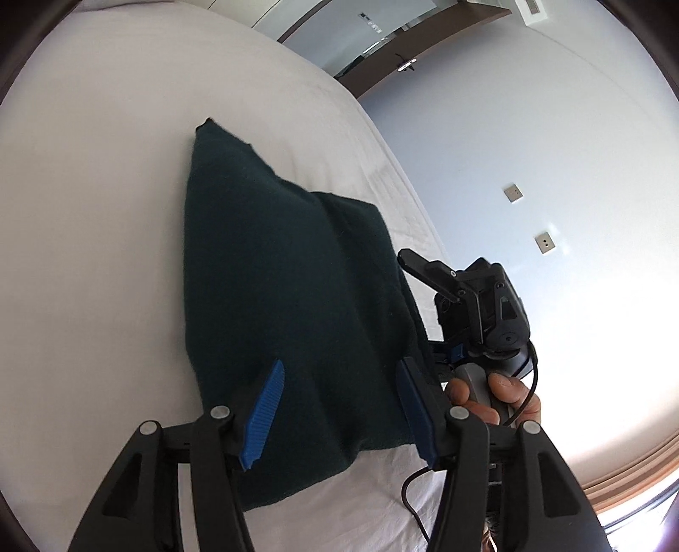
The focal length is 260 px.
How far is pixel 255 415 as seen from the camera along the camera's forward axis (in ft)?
0.249

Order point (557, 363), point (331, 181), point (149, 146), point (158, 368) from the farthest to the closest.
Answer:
1. point (557, 363)
2. point (331, 181)
3. point (149, 146)
4. point (158, 368)

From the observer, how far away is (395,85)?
5.238ft

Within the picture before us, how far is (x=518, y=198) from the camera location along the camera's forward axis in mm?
1097

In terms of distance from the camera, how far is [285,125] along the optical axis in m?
0.355

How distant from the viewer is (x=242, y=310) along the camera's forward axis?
5.37 inches

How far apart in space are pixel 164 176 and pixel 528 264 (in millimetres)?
1447

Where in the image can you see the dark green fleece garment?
[288,288]

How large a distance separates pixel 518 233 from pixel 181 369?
4.847 ft

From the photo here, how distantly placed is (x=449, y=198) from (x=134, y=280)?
62.58 inches

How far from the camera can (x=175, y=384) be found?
0.402 ft

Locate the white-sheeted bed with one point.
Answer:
(93, 212)

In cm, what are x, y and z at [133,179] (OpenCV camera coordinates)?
(-16.4, -9.1, 14.3)

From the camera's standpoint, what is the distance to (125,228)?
0.130m

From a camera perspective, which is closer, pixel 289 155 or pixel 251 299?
pixel 251 299

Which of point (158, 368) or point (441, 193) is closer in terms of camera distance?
point (158, 368)

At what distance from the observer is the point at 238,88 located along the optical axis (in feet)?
1.014

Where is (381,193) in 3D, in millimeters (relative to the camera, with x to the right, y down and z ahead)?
(87, -207, 503)

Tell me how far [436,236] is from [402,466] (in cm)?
57.9
